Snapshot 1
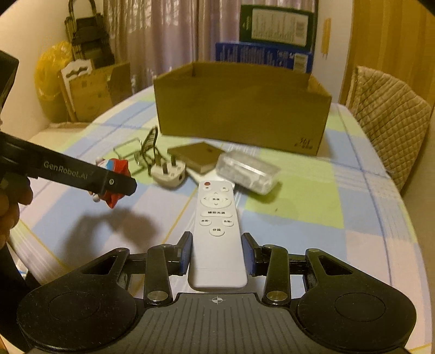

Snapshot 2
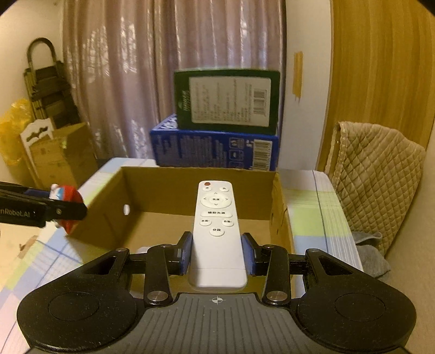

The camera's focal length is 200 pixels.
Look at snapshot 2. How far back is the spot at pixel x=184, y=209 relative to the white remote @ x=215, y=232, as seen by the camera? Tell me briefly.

Close to 32.2cm.

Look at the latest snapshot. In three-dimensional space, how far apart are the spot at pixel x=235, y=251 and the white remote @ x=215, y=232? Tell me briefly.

Around 2.1cm.

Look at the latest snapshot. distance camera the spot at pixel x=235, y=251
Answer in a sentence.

The camera is 12.7cm from the spot at pixel x=235, y=251.

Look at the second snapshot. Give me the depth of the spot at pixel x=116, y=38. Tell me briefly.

Roughly 110.2cm.

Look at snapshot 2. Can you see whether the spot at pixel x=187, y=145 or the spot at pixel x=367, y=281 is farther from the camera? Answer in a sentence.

I think the spot at pixel x=187, y=145.

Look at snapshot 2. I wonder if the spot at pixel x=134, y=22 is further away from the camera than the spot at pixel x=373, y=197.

Yep.

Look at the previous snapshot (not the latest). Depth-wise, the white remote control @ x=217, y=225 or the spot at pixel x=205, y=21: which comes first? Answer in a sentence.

The white remote control @ x=217, y=225 is nearer.

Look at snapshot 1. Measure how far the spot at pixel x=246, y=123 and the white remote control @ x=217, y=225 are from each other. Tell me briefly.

Just about 27.0cm.

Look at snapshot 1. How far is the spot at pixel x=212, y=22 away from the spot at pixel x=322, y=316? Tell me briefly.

Best guess: 170.1cm.

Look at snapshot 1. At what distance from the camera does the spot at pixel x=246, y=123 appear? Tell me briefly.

36.5cm from the camera.

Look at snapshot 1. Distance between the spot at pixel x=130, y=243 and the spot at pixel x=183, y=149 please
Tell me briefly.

Approximately 18.3cm.

